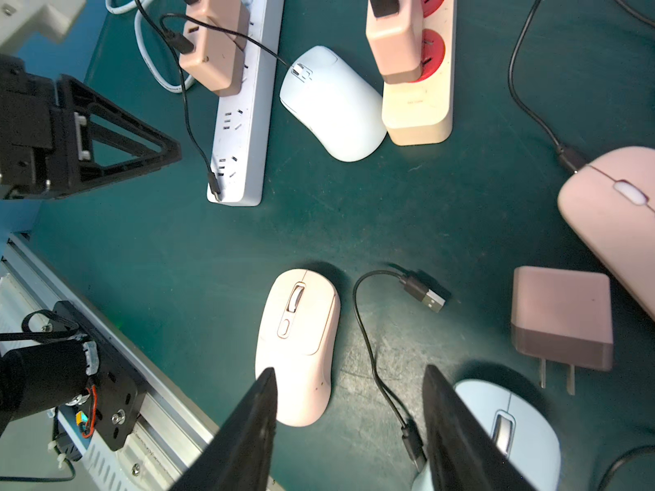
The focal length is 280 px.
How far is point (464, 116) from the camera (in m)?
0.207
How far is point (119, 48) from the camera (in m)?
0.412
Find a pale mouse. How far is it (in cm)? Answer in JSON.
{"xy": [299, 326], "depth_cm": 19.6}
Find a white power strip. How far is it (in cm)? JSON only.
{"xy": [244, 109], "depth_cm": 25.7}
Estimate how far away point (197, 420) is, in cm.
25.5
